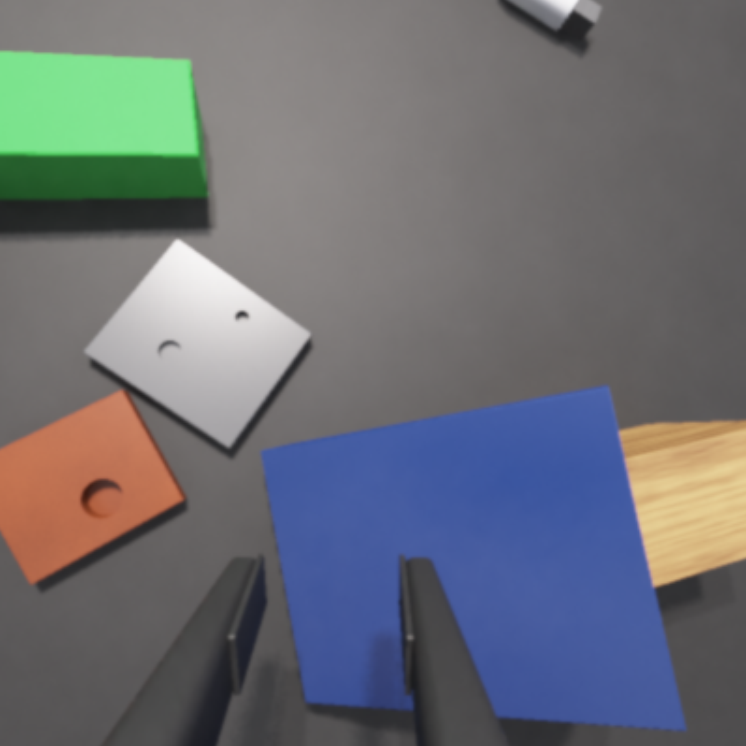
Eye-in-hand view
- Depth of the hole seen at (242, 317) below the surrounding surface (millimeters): 5
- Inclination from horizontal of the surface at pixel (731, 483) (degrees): 0
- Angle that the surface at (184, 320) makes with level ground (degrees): 0
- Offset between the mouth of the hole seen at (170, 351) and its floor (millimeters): 3
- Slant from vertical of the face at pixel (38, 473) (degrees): 90
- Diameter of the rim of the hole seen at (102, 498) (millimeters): 17
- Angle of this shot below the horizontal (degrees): 76
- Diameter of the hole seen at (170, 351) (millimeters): 10
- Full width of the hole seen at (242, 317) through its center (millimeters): 7
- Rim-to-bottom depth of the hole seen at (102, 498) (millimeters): 8
